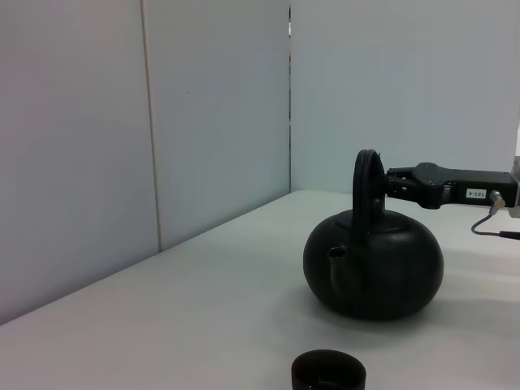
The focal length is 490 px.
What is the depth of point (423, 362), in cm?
39.8
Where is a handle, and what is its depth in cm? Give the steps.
Position in the image: (369, 172)
Endpoints: (366, 239), (370, 149)
Size in the image = √((370 − 366)² + (239 − 149)²) = 90 px
Physical size ≈ 8.3 cm
Depth = focal length × physical size ÷ size in the image = 490 × 8.3 ÷ 90 = 45.2 cm
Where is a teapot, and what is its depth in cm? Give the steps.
Position in the image: (374, 263)
Endpoints: (309, 285), (409, 218)
Size in the image = √((409 − 309)² + (285 − 218)²) = 120 px
Physical size ≈ 11.3 cm
Depth = focal length × physical size ÷ size in the image = 490 × 11.3 ÷ 120 = 46.1 cm
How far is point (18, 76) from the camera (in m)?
0.472
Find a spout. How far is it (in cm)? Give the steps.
Position in the image: (345, 272)
Endpoints: (343, 247), (348, 297)
Size in the image = √((348 − 343)² + (297 − 247)²) = 50 px
Physical size ≈ 4.3 cm
Depth = focal length × physical size ÷ size in the image = 490 × 4.3 ÷ 50 = 42.1 cm
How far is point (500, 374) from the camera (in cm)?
38.0
